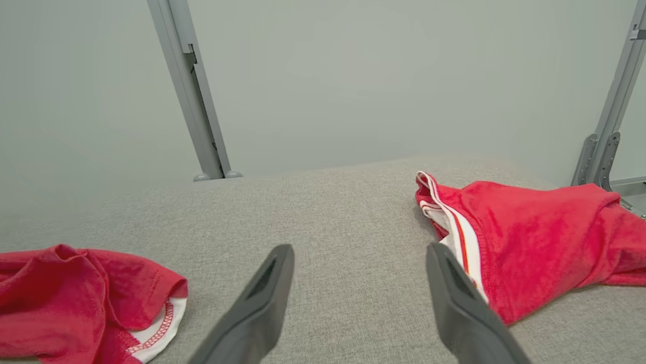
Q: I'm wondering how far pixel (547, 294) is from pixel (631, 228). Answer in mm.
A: About 105 millimetres apart.
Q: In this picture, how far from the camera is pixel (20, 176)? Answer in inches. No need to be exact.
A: Around 29 inches.
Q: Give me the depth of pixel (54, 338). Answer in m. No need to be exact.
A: I'd estimate 0.20 metres.
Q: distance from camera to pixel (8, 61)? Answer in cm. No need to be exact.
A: 63 centimetres, roughly.
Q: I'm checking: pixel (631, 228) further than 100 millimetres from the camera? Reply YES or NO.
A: YES
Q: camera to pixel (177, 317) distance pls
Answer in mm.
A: Approximately 210 millimetres.
